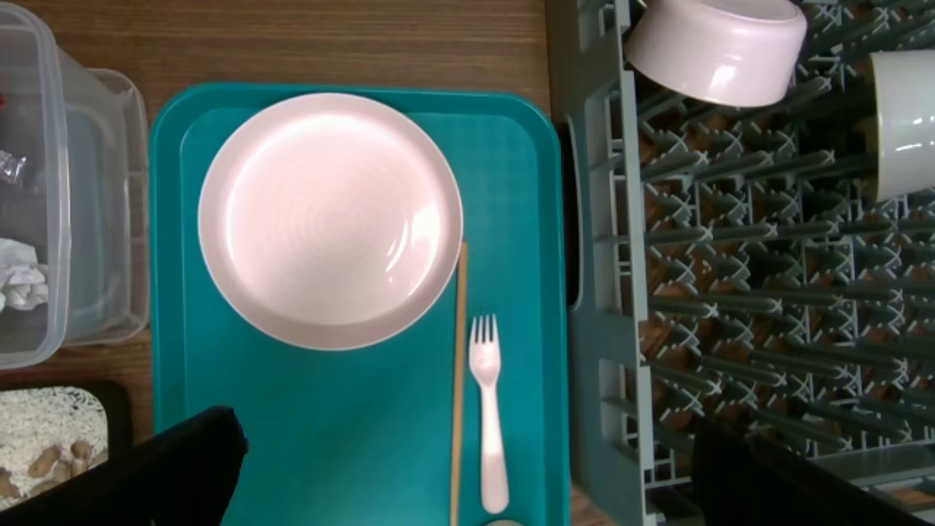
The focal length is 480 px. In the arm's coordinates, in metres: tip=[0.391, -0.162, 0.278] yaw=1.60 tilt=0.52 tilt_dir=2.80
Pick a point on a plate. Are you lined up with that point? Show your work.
Plate: pixel (332, 219)
Spot straight below the gripper: (394, 318)
Offset right in the image ~ -0.047 m
Offset up in the image ~ 0.073 m
Image right, in the arm's axes = (cos(yaw), sin(yaw)) = (cos(1.60), sin(1.60)) = (-0.029, 1.000)
Image up, in the arm's axes = (-sin(yaw), cos(yaw)) = (-1.000, -0.029)
Move = offset right * image right + offset up * image up = -0.047 * (-0.029, 1.000) + 0.073 * (-1.000, -0.029) = (-0.072, -0.049) m
Goal = tip + move = (0.391, -0.162) + (-0.072, -0.049) = (0.319, -0.211) m
Length of the move = sqrt((-0.072)**2 + (-0.049)**2) = 0.087 m
Lined up (within 0.02 m)? 0.087 >= 0.02, so no
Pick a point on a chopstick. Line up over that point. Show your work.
Chopstick: pixel (462, 257)
Spot straight below the gripper: (394, 318)
Offset right in the image ~ 0.053 m
Offset up in the image ~ 0.045 m
Image right, in the arm's axes = (cos(yaw), sin(yaw)) = (cos(1.60), sin(1.60)) = (-0.029, 1.000)
Image up, in the arm's axes = (-sin(yaw), cos(yaw)) = (-1.000, -0.029)
Move = offset right * image right + offset up * image up = 0.053 * (-0.029, 1.000) + 0.045 * (-1.000, -0.029) = (-0.047, 0.052) m
Goal = tip + move = (0.391, -0.162) + (-0.047, 0.052) = (0.344, -0.110) m
Length of the move = sqrt((-0.047)**2 + 0.052**2) = 0.070 m
Lined up before moving (within 0.02 m)? 0.070 >= 0.02, so no
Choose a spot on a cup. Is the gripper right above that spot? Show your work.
Cup: pixel (903, 67)
Spot straight below the gripper: (394, 318)
Offset right in the image ~ 0.349 m
Offset up in the image ~ 0.181 m
Image right, in the arm's axes = (cos(yaw), sin(yaw)) = (cos(1.60), sin(1.60)) = (-0.029, 1.000)
Image up, in the arm's axes = (-sin(yaw), cos(yaw)) = (-1.000, -0.029)
Move = offset right * image right + offset up * image up = 0.349 * (-0.029, 1.000) + 0.181 * (-1.000, -0.029) = (-0.191, 0.344) m
Goal = tip + move = (0.391, -0.162) + (-0.191, 0.344) = (0.200, 0.182) m
Length of the move = sqrt((-0.191)**2 + 0.344**2) = 0.393 m
Lined up (within 0.02 m)? 0.393 >= 0.02, so no
